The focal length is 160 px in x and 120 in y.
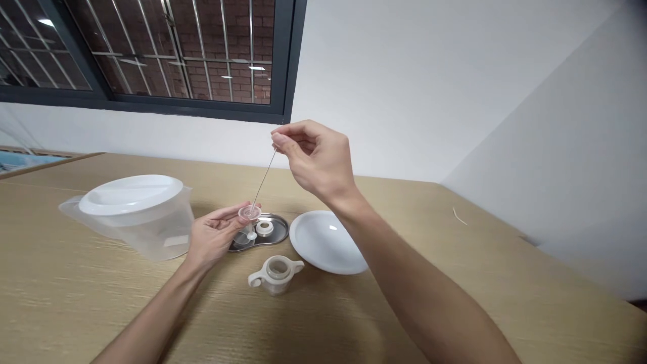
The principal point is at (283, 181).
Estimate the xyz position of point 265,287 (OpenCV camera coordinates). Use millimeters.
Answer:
(-34, 264, 295)

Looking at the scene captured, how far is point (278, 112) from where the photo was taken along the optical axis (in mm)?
697

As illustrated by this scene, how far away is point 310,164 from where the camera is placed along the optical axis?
15.9 centimetres

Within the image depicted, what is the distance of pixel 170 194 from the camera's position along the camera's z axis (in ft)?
0.85

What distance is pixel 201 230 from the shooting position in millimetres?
238

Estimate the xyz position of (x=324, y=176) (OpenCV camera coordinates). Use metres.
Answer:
(0.041, -0.006, 0.155)

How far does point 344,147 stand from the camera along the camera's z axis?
5.98 inches

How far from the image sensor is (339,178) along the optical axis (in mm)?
154

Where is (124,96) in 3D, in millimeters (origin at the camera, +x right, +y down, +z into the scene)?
(-738, -525, 728)

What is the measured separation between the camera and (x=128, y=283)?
299 millimetres

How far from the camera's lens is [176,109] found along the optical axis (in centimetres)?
75.5

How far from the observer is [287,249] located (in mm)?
383
